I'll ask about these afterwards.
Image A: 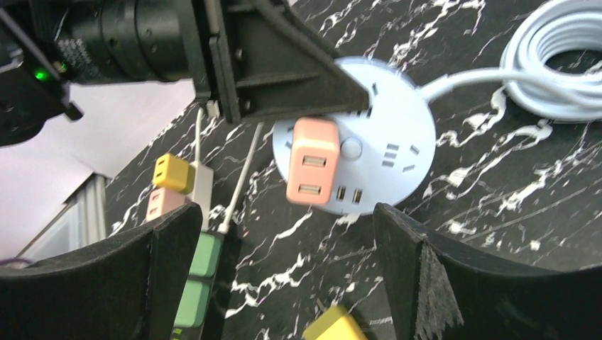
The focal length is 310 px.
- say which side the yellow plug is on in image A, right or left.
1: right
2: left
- 2: left
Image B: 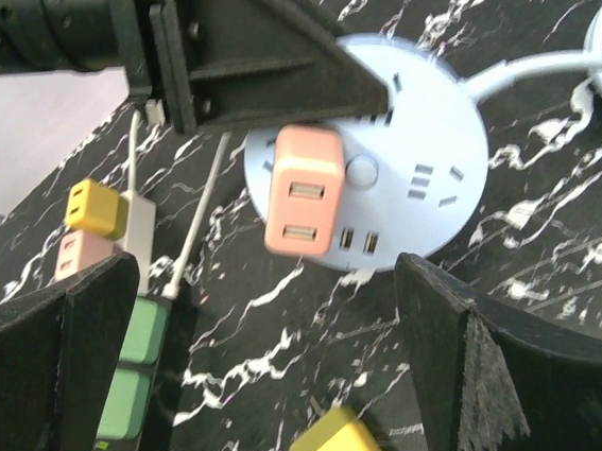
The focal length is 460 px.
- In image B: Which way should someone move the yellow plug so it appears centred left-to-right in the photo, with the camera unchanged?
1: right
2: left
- 1: right
